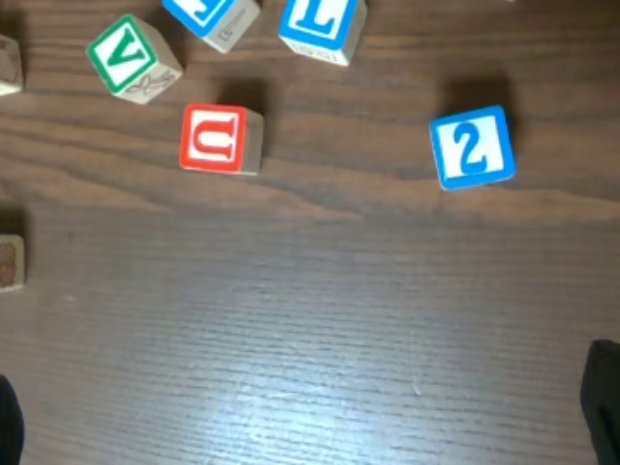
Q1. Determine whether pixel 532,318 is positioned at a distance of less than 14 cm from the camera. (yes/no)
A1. no

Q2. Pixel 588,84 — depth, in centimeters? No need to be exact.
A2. about 25 cm

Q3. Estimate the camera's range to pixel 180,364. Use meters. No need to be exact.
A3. about 0.29 m

